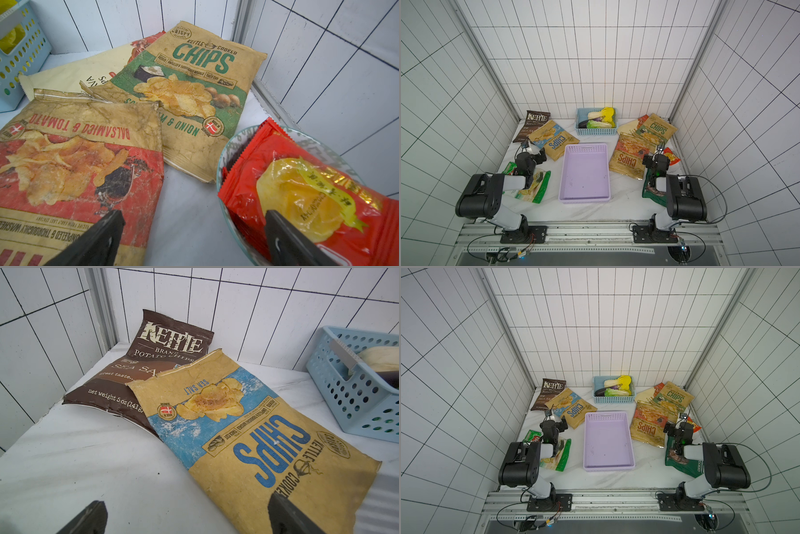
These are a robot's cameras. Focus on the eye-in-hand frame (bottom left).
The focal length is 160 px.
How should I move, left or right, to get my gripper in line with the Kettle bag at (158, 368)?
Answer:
From what I can see, left.
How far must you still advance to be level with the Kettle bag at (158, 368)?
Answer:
Close to 8.8 inches.
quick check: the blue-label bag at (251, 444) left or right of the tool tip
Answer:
Going by the photo, right.
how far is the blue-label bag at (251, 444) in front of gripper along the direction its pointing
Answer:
Around 3.9 inches forward.
